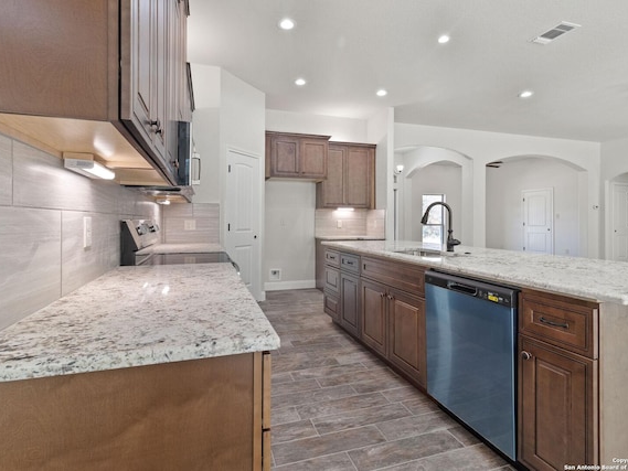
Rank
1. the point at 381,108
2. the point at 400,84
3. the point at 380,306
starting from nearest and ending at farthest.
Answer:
the point at 380,306, the point at 400,84, the point at 381,108

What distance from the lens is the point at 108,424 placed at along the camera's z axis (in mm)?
673

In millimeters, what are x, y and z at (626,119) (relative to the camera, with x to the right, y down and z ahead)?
(5273, -1958, 5819)

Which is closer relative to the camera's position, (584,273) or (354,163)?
(584,273)

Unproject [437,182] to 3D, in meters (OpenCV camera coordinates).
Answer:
(3.45, -1.48, 9.49)

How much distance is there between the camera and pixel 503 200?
986 centimetres

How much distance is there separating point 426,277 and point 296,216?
157 inches

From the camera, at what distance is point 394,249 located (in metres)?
2.89

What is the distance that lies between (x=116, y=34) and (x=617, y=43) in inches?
183

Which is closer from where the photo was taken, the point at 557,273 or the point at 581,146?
the point at 557,273

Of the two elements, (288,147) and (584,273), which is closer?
(584,273)

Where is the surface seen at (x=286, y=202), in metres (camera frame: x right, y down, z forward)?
(-0.48, -0.57, 5.83)

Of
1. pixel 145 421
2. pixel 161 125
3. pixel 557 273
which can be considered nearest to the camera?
pixel 145 421

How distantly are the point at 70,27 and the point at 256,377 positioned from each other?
826mm

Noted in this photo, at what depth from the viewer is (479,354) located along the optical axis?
1.72m

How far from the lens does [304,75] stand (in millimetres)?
4205

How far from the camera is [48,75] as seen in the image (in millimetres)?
640

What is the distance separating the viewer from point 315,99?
16.6 feet

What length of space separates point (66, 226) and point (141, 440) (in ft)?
2.71

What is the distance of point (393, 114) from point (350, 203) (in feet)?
5.24

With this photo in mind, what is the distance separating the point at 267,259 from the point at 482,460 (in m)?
4.47

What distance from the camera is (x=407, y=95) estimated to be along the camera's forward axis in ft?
15.8

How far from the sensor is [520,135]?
683cm
